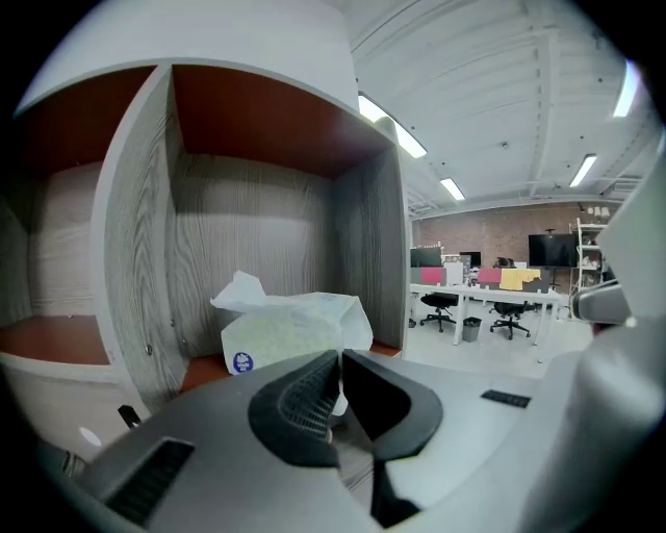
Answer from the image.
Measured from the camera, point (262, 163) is 18.9 cm away.
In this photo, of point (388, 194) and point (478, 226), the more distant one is point (478, 226).
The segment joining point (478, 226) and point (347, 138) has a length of 490.1 cm.
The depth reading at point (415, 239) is 451.1 cm.
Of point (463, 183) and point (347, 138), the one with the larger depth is point (463, 183).
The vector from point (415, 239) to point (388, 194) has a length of 502.8 cm.
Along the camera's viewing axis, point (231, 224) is 17.3 cm out.
